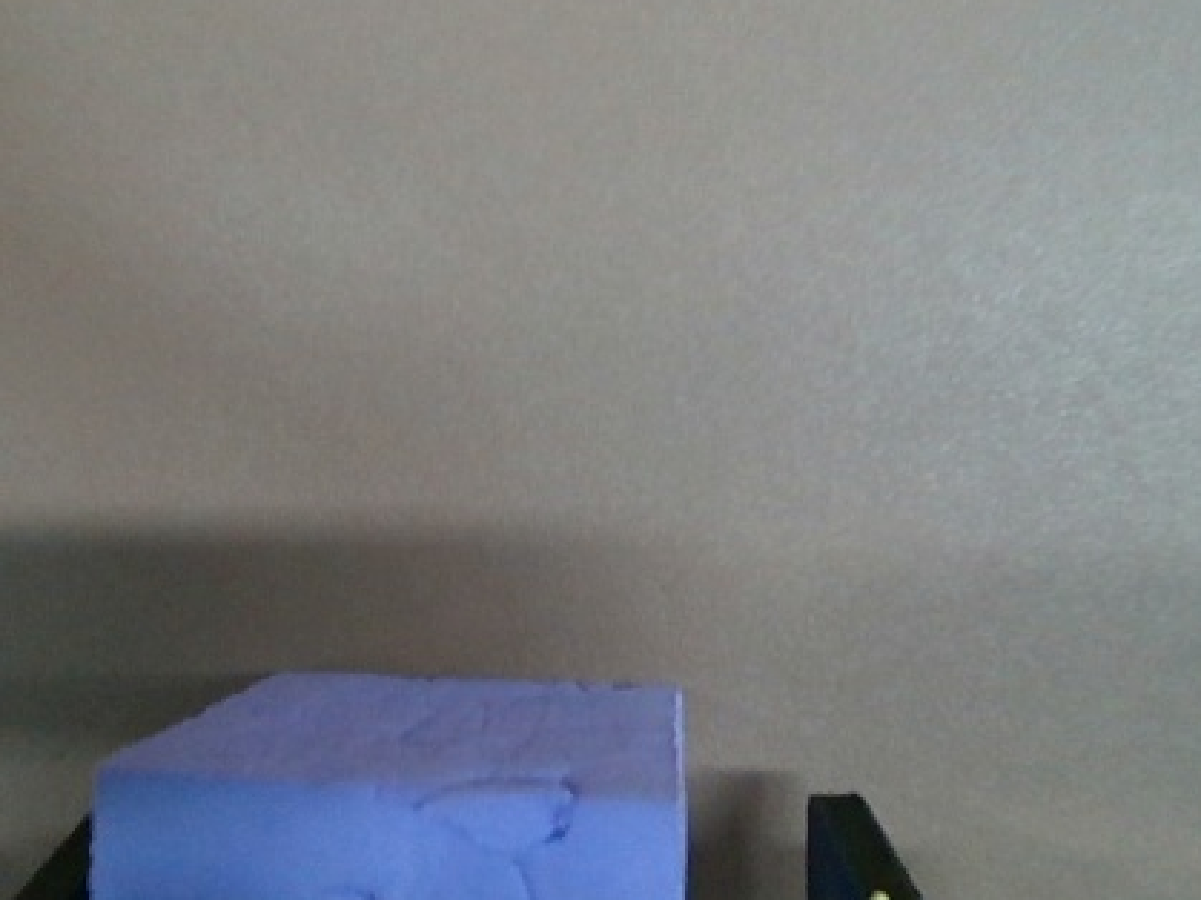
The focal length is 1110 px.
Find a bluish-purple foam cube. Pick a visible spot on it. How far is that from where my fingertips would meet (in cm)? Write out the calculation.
Where the fingertips would meet: at (484, 812), depth ≈ 16.4 cm
Bluish-purple foam cube: at (374, 884), depth ≈ 10.3 cm
Ahead = object depth − fingertip depth = 10.3 − 16.4 = -6.1 cm
Right of the fingertips ≈ -0.6 cm
Down from the fingertips ≈ -1.6 cm
Distance = √(ahead² + right² + down²) = √((-6.1)² + (-0.6)² + (-1.6)²) = 6.3 cm
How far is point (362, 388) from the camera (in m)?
0.175
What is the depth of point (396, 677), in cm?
17.2
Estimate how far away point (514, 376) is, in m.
0.173
